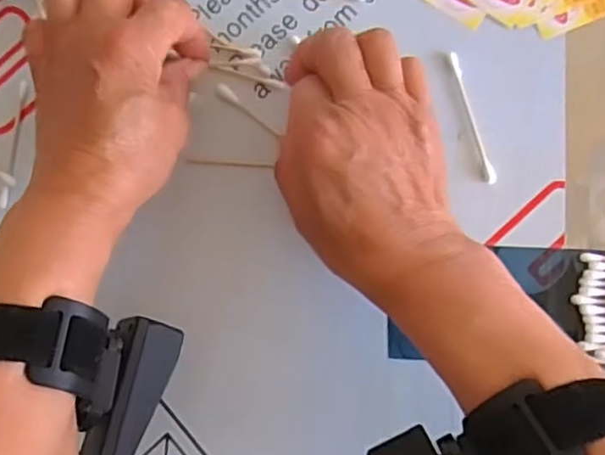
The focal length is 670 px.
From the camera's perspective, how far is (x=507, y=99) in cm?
36.3

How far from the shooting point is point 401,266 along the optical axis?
0.29m

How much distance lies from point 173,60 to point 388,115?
11.9 centimetres

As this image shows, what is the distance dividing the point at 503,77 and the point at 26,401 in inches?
11.07

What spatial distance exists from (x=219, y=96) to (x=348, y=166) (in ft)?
0.36

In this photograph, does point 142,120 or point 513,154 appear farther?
point 513,154

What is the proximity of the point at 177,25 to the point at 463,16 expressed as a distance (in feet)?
0.52

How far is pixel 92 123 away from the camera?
286 mm

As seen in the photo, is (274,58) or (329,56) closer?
(329,56)

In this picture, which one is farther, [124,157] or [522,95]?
[522,95]

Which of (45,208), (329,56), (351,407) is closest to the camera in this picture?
(45,208)

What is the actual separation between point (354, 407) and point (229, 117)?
0.17 m

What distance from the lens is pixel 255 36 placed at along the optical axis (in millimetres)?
374

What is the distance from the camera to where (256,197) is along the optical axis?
373 mm

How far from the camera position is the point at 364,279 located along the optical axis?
0.988 feet

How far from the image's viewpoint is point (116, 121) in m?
0.29

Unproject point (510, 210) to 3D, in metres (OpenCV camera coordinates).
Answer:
(0.109, -0.009, 0.357)

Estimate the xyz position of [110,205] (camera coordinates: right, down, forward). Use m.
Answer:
(-0.083, -0.010, 0.288)

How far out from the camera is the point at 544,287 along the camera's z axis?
0.35 meters

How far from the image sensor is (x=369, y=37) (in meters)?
0.32

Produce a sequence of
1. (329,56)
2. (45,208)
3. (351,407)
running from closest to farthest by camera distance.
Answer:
(45,208) → (329,56) → (351,407)

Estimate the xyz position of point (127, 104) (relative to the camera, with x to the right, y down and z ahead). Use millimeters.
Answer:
(-76, -53, 289)

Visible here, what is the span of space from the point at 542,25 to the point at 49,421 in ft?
1.02
